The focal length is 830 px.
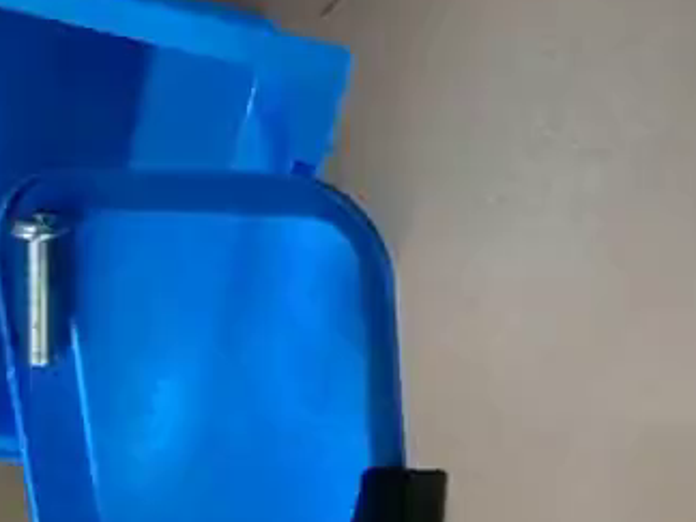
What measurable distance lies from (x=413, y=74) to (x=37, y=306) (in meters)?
0.167

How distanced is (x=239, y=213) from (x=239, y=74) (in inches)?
5.25

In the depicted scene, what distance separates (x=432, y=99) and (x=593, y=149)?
0.239 ft

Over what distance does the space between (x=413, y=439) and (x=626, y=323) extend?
11.1cm

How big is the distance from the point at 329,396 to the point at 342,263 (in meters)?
0.029

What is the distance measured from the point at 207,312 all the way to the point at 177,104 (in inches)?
5.19

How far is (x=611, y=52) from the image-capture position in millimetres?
309

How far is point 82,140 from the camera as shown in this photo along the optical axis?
291 millimetres

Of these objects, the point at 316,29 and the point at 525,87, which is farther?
the point at 525,87

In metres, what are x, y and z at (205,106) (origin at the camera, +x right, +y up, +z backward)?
(-0.048, 0.054, -0.293)

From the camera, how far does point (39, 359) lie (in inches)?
7.27

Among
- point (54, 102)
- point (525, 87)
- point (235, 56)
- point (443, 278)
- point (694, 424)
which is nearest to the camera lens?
point (235, 56)

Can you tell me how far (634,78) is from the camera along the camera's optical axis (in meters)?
0.316

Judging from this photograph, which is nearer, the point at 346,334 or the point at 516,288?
the point at 346,334

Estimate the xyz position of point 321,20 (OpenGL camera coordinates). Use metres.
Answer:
(-0.009, 0.083, -0.286)

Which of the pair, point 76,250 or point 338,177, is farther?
point 338,177

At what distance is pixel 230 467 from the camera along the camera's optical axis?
0.188m

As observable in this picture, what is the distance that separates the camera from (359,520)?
13.2 cm

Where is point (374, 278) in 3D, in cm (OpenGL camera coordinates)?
(0.6, -0.3, -16.3)

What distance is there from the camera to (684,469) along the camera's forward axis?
42.5 cm

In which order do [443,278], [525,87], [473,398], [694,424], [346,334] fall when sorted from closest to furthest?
[346,334] < [525,87] < [443,278] < [473,398] < [694,424]

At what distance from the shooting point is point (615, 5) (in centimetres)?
30.0

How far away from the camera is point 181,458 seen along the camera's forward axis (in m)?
0.191
